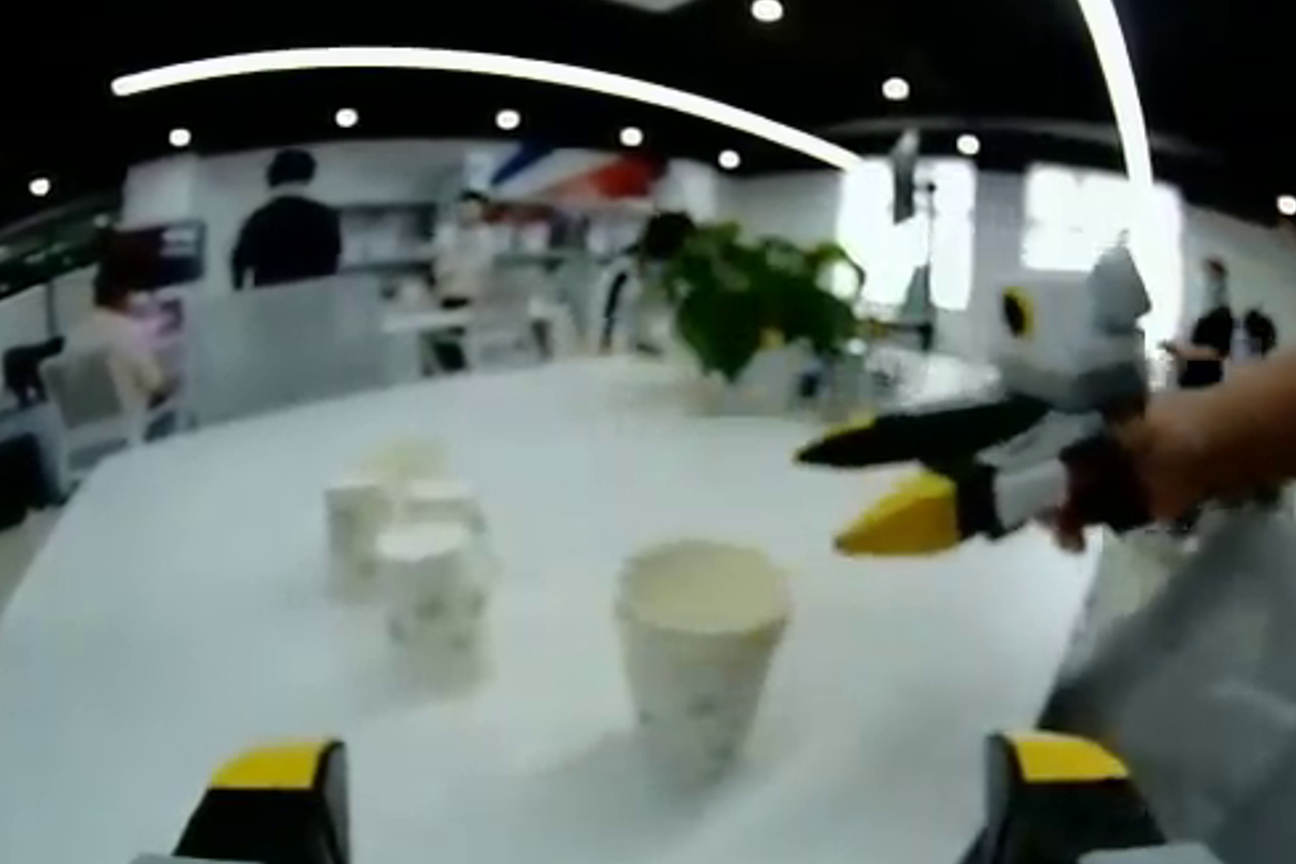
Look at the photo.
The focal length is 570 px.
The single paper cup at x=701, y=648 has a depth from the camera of 7.6 inches.
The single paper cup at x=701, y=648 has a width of 2.4 inches.
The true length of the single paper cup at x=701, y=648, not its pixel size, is 3.5 inches.
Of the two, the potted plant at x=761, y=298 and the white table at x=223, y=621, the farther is the potted plant.
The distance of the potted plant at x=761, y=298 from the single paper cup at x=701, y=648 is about 27.0 inches.
